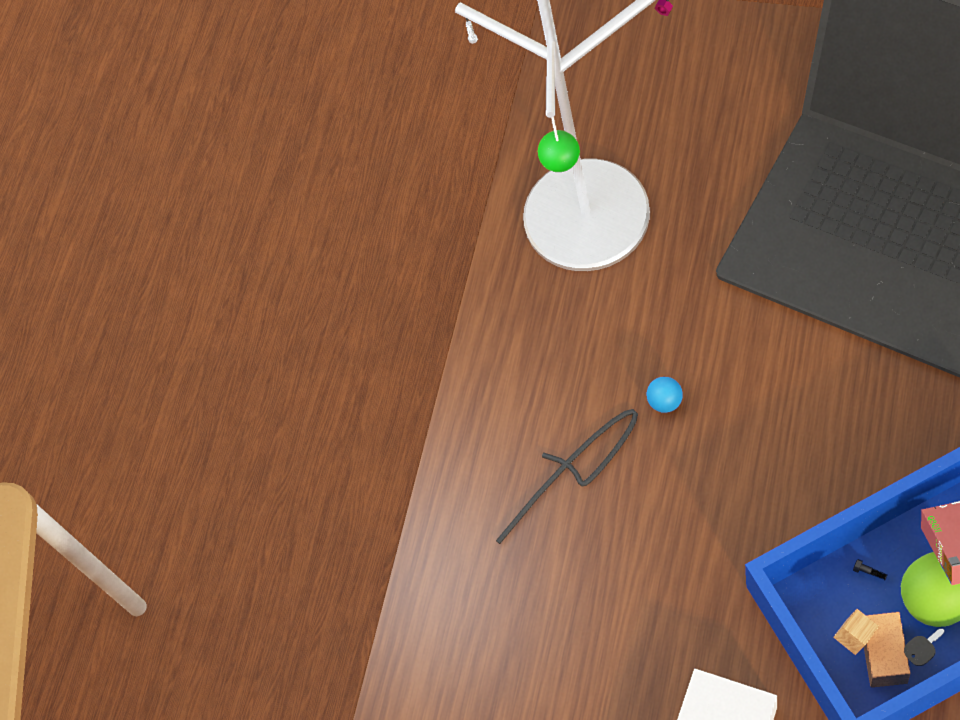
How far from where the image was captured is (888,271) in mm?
1904

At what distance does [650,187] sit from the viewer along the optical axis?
79.25 inches

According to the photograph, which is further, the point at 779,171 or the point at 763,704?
the point at 779,171

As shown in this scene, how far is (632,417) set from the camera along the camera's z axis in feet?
6.18

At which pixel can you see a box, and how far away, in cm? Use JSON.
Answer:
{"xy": [887, 652], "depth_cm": 168.9}

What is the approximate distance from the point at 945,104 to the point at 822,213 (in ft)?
0.59

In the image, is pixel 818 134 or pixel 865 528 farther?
pixel 818 134

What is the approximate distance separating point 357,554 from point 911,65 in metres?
1.13

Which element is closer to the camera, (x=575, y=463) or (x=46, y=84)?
(x=575, y=463)

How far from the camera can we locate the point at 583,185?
6.355 ft

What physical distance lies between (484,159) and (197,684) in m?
0.97

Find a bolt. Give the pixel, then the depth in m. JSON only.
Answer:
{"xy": [868, 570], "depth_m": 1.760}

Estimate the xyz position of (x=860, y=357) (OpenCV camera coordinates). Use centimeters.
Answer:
(42.3, -0.3, 187.7)

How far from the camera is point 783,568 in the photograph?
1.75m

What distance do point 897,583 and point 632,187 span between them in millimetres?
561

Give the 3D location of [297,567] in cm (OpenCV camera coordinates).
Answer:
(-27.6, 31.4, 255.6)

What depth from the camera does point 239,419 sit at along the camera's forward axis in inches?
105.50

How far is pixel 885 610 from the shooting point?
1.75m

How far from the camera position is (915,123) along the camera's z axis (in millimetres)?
1933
